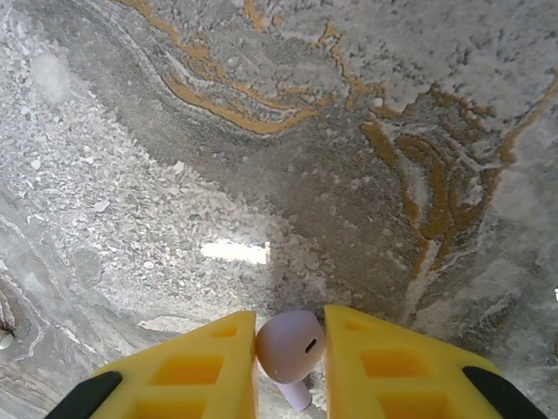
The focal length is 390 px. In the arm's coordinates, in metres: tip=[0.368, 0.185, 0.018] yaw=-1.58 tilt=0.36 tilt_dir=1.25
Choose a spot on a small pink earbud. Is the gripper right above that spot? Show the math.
Small pink earbud: at (290, 341)
Going straight down, the gripper lands at: (291, 327)
Error right in the picture ≈ 0.003 m
Error up in the picture ≈ 0.002 m
Picture right, in the arm's axes = (cos(yaw), sin(yaw)) = (cos(-1.58), sin(-1.58)) = (-0.009, -1.000)
Picture up, in the arm's axes = (-sin(yaw), cos(yaw)) = (1.000, -0.009)
Move = error right · picture right + error up · picture up = 0.003 · (-0.009, -1.000) + 0.002 · (1.000, -0.009) = (0.002, -0.003) m
Goal = tip + move = (0.368, 0.185) + (0.002, -0.003) = (0.370, 0.182) m
Length of the move = √(0.002² + (-0.003)²) = 0.004 m
Lined up (within 0.02 m)? 0.004 < 0.02, so yes
